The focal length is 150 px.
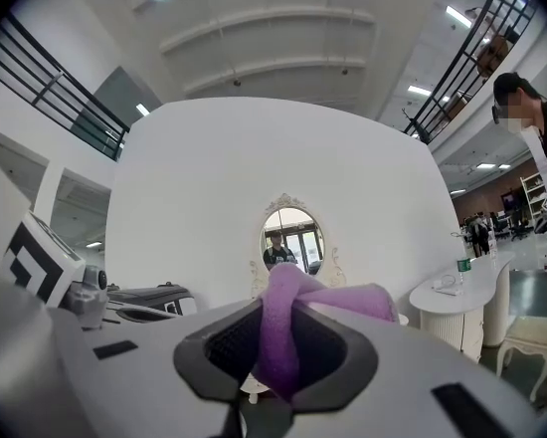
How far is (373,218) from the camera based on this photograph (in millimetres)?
990

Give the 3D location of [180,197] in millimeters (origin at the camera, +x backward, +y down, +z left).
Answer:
(-1234, -199, 836)

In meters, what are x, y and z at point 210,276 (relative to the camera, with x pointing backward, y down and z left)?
(-1.030, 0.423, 0.473)

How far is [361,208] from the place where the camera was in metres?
1.017

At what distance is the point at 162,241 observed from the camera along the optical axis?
115.6 centimetres

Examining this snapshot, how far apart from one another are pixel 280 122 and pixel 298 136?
0.844 ft

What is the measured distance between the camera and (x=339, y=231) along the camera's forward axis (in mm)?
990

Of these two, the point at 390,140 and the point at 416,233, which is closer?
the point at 416,233

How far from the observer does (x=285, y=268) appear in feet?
0.341

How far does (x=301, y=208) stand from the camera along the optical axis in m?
1.065

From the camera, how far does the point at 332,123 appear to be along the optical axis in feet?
4.168

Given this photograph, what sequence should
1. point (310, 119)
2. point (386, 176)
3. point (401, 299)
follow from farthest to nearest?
point (310, 119) → point (386, 176) → point (401, 299)

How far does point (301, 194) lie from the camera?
1090 mm

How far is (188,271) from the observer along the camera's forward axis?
41.81 inches

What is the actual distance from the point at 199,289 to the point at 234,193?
791mm

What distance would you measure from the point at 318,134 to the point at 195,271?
1550mm

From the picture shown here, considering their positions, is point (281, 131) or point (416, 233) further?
point (281, 131)

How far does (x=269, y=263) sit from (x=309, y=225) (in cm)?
40.2

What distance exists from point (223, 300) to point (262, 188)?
878 mm

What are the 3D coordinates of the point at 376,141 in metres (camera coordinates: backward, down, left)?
(-1.176, -0.740, -0.963)

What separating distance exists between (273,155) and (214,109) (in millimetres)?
1088

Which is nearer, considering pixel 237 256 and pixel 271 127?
pixel 237 256

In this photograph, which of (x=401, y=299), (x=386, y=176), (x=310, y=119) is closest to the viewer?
(x=401, y=299)
